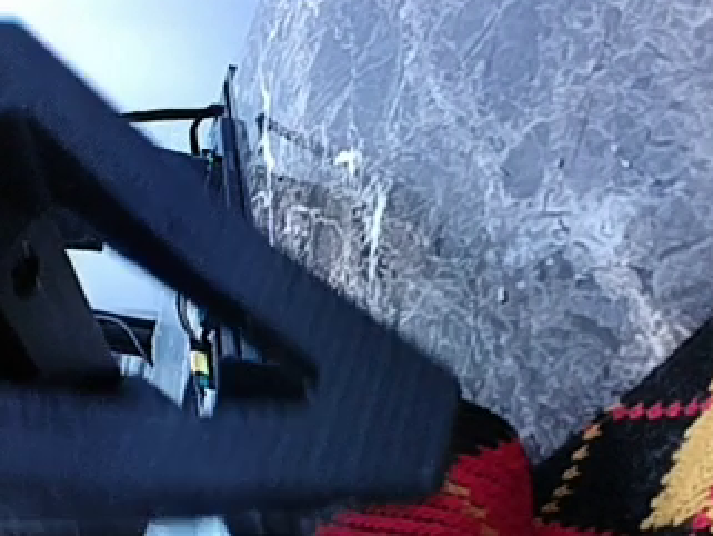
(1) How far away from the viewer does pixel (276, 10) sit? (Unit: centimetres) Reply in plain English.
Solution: Looking through the camera, pixel (276, 10) is about 38.1 centimetres away.
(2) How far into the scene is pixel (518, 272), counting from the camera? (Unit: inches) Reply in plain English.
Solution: The z-distance from the camera to pixel (518, 272) is 5.0 inches.
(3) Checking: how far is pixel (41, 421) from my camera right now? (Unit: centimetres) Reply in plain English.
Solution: From the viewpoint of this photo, pixel (41, 421) is 6.8 centimetres away.
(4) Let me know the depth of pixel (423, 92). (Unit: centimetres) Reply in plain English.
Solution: In this image, the depth of pixel (423, 92) is roughly 18.4 centimetres.
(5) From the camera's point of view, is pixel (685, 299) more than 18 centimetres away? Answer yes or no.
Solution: No.
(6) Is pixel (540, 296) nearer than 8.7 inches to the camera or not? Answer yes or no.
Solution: Yes.
